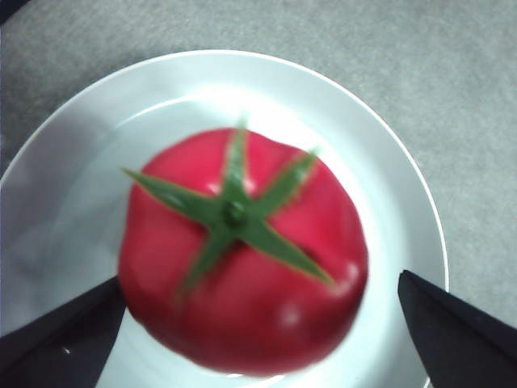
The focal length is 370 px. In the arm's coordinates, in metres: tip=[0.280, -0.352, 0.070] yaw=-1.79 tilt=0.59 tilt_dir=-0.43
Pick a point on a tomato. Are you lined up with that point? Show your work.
Tomato: pixel (243, 259)
Going straight down, the gripper lands at: (267, 282)
Error right in the image ~ -0.011 m
Error up in the image ~ 0.007 m
Image right, in the arm's axes = (cos(yaw), sin(yaw)) = (cos(-1.79), sin(-1.79)) = (-0.217, -0.976)
Image up, in the arm's axes = (-sin(yaw), cos(yaw)) = (0.976, -0.217)
Move = error right * image right + error up * image up = -0.011 * (-0.217, -0.976) + 0.007 * (0.976, -0.217) = (0.009, 0.009) m
New position = tip + move = (0.280, -0.352) + (0.009, 0.009) = (0.289, -0.343) m
Length of the move = sqrt(0.009**2 + 0.009**2) = 0.013 m
Lined up (within 0.02 m)? 0.013 < 0.02, so yes
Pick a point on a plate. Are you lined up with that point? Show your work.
Plate: pixel (388, 162)
Going straight down, the gripper lands at: (267, 282)
Error right in the image ~ 0.063 m
Error up in the image ~ 0.056 m
Image right, in the arm's axes = (cos(yaw), sin(yaw)) = (cos(-1.79), sin(-1.79)) = (-0.217, -0.976)
Image up, in the arm's axes = (-sin(yaw), cos(yaw)) = (0.976, -0.217)
Move = error right * image right + error up * image up = 0.063 * (-0.217, -0.976) + 0.056 * (0.976, -0.217) = (0.041, -0.074) m
New position = tip + move = (0.280, -0.352) + (0.041, -0.074) = (0.321, -0.426) m
Length of the move = sqrt(0.041**2 + (-0.074)**2) = 0.085 m
Lined up (within 0.02 m)? 0.085 >= 0.02, so no
